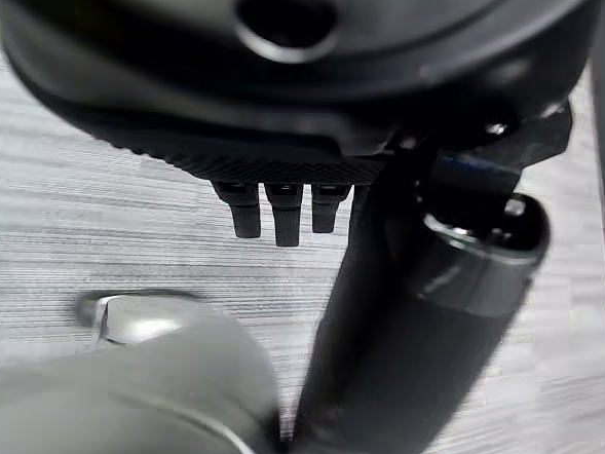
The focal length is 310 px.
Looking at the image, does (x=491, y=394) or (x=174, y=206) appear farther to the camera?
(x=491, y=394)

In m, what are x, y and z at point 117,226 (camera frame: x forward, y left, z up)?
(0.528, 0.299, 0.000)

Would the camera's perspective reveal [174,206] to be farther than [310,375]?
Yes

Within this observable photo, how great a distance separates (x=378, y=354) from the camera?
0.073 metres

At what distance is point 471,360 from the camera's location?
6.9 cm

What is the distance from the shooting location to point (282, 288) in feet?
1.935

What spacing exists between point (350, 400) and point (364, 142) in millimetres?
72

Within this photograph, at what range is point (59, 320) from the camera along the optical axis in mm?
494

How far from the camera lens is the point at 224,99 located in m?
0.064

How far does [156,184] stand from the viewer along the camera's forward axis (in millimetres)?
549

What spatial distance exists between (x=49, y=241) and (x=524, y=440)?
1.297 m

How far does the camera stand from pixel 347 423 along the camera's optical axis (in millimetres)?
93

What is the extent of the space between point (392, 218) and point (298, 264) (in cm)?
54.3

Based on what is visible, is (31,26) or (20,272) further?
(20,272)

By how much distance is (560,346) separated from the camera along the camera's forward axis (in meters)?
1.008

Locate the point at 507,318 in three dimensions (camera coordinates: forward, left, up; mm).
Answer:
(60, -41, -18)

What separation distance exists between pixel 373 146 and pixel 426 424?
7.4 cm

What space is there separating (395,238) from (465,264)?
0.048ft

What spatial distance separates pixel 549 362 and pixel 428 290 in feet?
4.226

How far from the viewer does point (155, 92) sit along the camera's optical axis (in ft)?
0.210

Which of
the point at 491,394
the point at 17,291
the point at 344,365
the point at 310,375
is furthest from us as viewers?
the point at 491,394

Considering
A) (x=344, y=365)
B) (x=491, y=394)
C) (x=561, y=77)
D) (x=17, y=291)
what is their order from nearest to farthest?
(x=561, y=77), (x=344, y=365), (x=17, y=291), (x=491, y=394)

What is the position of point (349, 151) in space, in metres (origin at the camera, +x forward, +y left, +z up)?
(0.073, -0.011, 0.018)
